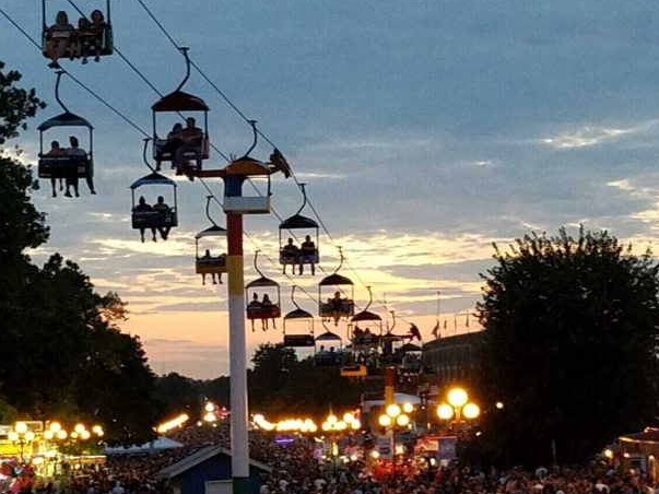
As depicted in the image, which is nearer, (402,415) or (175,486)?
(175,486)

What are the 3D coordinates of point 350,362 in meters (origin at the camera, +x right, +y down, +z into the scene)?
(0.85, 4.74, 69.32)

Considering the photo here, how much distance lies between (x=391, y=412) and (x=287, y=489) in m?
14.6

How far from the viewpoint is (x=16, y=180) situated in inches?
2042

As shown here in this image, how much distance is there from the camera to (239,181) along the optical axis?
4002cm

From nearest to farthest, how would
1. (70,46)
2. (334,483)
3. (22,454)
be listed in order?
(70,46) < (334,483) < (22,454)

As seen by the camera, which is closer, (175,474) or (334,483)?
(175,474)

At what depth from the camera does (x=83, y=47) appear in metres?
20.7

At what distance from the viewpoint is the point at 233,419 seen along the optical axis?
40.8 m

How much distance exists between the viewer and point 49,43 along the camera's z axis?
20642 mm

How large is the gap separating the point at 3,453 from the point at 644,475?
123 ft

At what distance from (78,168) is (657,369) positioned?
4088cm

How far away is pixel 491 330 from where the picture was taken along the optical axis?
62.2 m

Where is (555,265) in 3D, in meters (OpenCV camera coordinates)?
(8.38, 0.67, 62.47)

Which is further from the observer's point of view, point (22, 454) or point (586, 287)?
point (22, 454)

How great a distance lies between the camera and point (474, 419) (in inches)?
2550

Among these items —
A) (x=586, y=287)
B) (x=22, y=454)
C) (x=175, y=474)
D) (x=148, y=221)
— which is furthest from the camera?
(x=22, y=454)

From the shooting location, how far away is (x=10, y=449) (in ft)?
254

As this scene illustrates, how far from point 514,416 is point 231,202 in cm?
2480

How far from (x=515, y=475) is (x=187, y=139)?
19.6m

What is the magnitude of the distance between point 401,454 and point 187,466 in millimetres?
36019

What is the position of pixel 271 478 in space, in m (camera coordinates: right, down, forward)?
(-1.77, 7.08, 51.59)

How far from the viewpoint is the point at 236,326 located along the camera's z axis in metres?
41.1
